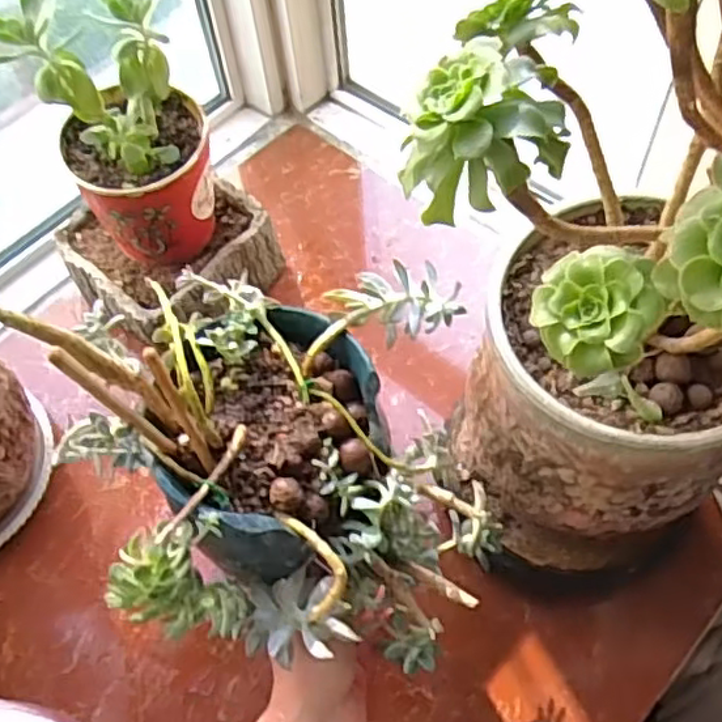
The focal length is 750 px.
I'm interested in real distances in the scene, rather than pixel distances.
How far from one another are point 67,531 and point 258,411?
32.3 centimetres

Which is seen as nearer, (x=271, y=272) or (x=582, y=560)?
(x=582, y=560)

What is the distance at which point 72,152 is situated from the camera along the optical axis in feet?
2.119

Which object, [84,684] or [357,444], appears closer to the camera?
[357,444]

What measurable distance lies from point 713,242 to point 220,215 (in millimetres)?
607

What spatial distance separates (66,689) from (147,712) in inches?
2.75

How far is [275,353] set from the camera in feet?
1.506

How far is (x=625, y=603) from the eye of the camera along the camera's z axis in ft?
3.522

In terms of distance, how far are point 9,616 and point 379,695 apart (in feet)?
1.066

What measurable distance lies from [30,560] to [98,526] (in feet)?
0.214

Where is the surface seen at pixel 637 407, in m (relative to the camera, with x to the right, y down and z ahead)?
(0.157, 0.026, 0.430)

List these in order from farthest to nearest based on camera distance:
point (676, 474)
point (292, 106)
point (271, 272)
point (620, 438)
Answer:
1. point (292, 106)
2. point (271, 272)
3. point (676, 474)
4. point (620, 438)

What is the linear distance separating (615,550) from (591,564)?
0.90 inches

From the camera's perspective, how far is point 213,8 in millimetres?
809

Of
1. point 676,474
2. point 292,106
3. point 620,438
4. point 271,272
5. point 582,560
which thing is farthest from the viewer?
point 292,106

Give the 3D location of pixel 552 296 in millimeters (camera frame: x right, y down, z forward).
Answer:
(68, -23, 268)

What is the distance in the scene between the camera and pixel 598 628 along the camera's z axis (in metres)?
1.072

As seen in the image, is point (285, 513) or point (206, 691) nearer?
point (285, 513)

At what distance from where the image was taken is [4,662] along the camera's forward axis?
0.619 meters

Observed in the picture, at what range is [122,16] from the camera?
23.62 inches

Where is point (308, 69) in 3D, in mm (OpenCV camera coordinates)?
(-62, -337, 877)

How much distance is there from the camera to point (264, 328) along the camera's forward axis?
1.509ft

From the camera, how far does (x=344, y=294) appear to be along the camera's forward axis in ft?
1.484
